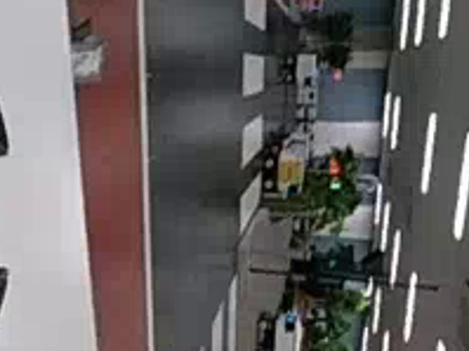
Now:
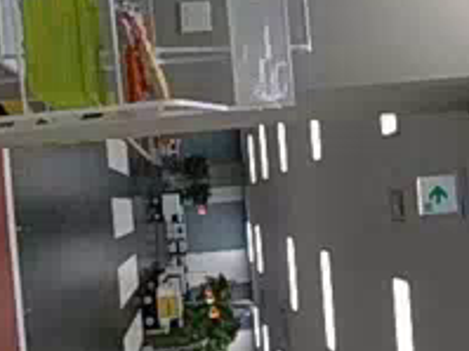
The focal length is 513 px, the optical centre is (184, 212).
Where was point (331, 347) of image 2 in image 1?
[456, 235]
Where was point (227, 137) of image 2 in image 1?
out of view
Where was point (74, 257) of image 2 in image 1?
[200, 112]
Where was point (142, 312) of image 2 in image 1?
[262, 174]
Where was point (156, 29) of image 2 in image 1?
out of view
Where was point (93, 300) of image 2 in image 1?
[215, 157]
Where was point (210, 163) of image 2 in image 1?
[355, 24]
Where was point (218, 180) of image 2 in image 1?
[360, 43]
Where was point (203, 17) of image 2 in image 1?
out of view
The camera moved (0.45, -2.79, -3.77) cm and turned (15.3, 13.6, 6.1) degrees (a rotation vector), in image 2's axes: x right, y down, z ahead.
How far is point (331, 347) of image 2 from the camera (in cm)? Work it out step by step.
Match in image 1: (456, 235)
Lens distortion: small
Corrected for the turn = (456, 235) rotated by (-15.3, -13.6, -6.1) degrees = (330, 347)
Shift in x = 330 - 331 = -1 px, too small to triangulate
Estimated depth ≈ 634.8 cm
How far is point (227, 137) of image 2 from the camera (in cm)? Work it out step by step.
Match in image 1: out of view, so can't triangulate
Estimated depth ≈ 917.7 cm
